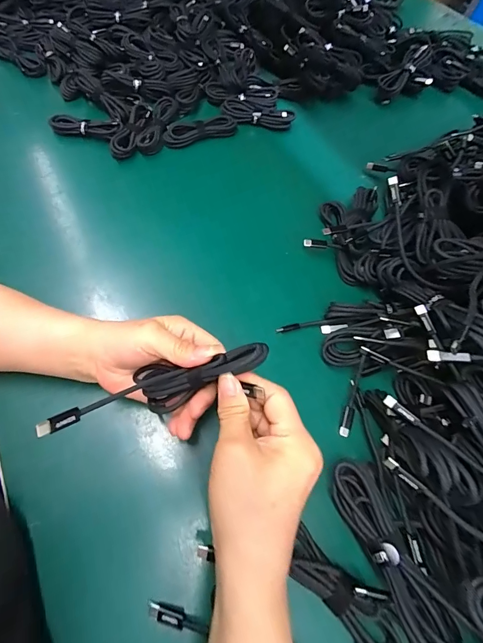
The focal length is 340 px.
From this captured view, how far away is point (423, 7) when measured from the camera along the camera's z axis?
2.104 ft

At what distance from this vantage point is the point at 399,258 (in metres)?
0.367

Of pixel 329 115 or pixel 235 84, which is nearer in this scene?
pixel 235 84

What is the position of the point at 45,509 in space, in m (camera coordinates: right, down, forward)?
(-0.170, 0.155, 0.302)

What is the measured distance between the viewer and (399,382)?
372 mm

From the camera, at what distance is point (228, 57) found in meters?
0.517

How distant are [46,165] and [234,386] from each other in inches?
21.07

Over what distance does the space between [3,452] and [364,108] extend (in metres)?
0.684

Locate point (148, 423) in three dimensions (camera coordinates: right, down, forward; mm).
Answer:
(-91, 91, 332)

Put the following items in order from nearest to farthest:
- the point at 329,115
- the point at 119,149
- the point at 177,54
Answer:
the point at 119,149
the point at 177,54
the point at 329,115

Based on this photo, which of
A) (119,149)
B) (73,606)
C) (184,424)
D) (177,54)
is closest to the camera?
(184,424)

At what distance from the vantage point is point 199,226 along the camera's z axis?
65.5 centimetres

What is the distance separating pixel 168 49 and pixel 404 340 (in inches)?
21.25

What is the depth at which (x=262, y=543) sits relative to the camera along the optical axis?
215 mm

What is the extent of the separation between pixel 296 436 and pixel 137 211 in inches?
21.44

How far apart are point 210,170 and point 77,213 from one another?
276 millimetres

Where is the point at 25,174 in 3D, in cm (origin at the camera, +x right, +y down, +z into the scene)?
(-39.0, -26.3, 52.1)

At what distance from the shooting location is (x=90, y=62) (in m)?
0.451

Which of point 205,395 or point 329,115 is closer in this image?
point 205,395

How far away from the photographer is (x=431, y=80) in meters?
0.524

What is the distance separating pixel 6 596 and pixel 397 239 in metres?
0.438

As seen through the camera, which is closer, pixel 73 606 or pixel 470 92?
pixel 73 606

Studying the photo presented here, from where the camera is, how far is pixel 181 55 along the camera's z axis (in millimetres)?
473
